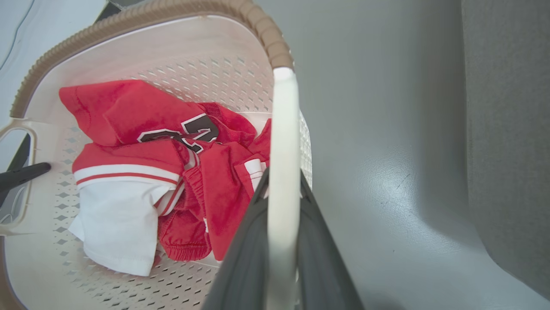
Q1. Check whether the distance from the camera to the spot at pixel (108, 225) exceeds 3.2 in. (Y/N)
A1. Y

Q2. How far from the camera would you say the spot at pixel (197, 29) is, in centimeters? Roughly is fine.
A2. The spot at pixel (197, 29) sits about 13 cm away.

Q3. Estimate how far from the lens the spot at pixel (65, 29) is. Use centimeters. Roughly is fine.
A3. Somewhere near 66 cm.

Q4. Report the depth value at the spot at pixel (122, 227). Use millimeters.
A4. 202 mm or so.

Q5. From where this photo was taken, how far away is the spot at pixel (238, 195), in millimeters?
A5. 209 mm, roughly.

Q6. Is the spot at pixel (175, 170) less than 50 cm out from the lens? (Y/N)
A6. Y

